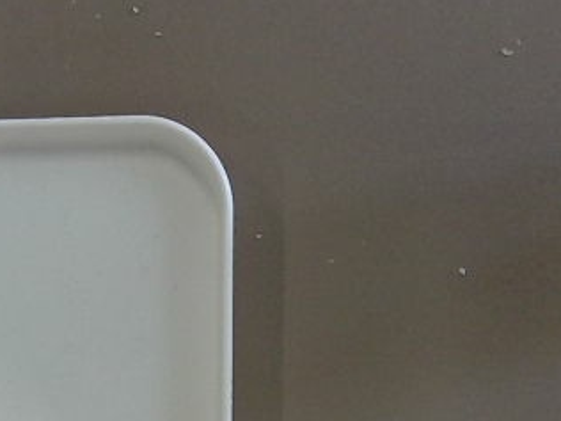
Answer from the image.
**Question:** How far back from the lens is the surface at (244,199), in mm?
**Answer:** Close to 304 millimetres.

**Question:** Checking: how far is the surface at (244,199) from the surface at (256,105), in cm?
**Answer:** My estimate is 3.5 centimetres.

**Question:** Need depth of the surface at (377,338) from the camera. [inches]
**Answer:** It's about 11.7 inches away.

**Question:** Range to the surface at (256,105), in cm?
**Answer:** It's about 30.7 centimetres away.

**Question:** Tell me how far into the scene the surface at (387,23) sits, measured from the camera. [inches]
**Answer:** Close to 12.1 inches.

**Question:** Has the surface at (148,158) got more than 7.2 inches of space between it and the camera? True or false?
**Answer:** True

